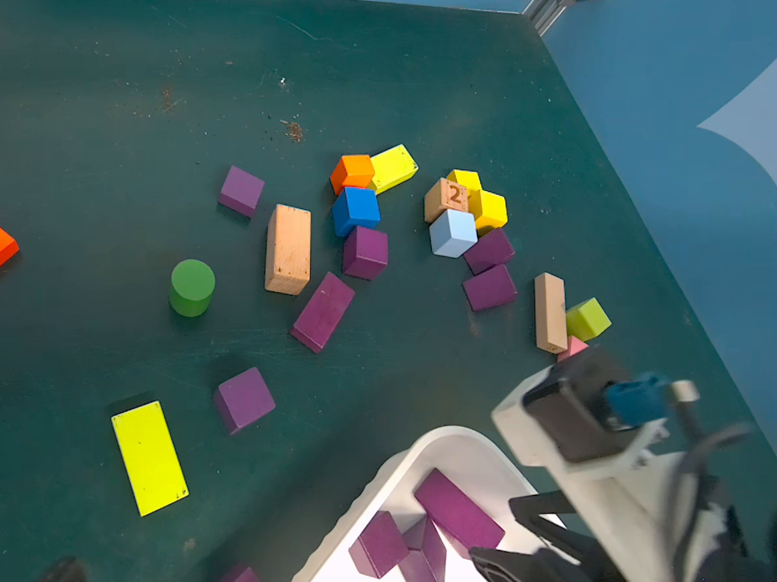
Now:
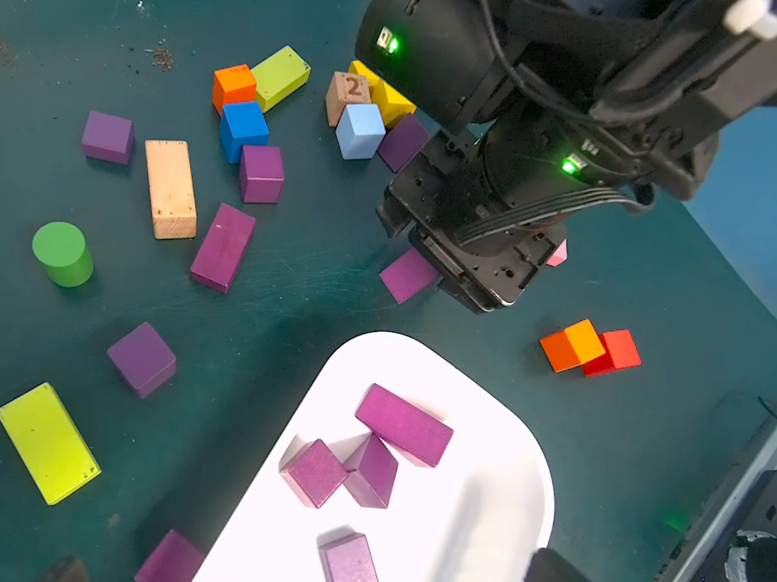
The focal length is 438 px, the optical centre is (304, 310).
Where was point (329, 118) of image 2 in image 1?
[426, 214]
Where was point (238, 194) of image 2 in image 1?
[339, 265]
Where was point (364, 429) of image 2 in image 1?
[420, 510]
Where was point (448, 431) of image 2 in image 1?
[500, 531]
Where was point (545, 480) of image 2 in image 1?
out of view
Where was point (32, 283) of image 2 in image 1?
[153, 306]
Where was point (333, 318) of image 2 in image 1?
[405, 397]
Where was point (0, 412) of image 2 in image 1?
[116, 419]
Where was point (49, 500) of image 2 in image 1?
[142, 512]
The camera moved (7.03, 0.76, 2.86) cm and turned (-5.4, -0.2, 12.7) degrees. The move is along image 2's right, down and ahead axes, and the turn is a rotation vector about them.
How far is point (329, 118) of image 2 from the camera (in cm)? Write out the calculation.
Match in image 1: (426, 214)
Lens distortion: small, but non-square pixels can throw off triangulation
Depth ≈ 38.6 cm
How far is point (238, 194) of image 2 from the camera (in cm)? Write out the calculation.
Match in image 1: (339, 265)
Lens distortion: small
Without the rotation = (339, 265) rotated by (5.4, 0.2, -12.7) degrees = (326, 216)
Disparity in x = 326 − 238 = 88 px
Pixels from centre = 326 − 304 = 22 px
Depth = (focal length × move right − pixels from centre × move ahead) / disparity = (438 × 7.03 − 22 × 2.86) / 88 = (3079.14 − 62.92) / 88 = 3016.22 / 88 = 34.3 cm
